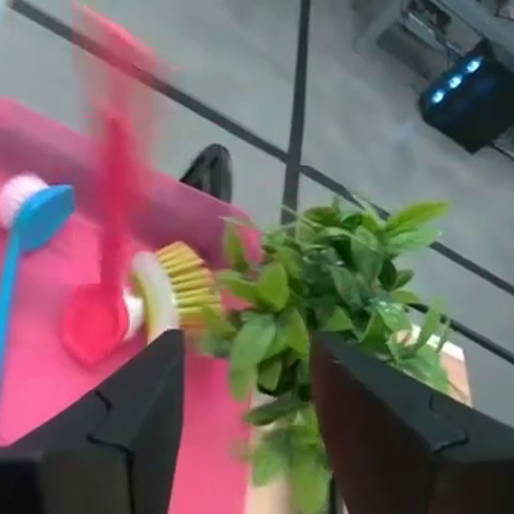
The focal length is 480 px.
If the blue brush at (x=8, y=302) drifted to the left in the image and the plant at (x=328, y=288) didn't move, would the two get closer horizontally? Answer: no
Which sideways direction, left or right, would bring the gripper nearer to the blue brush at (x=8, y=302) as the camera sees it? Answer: left
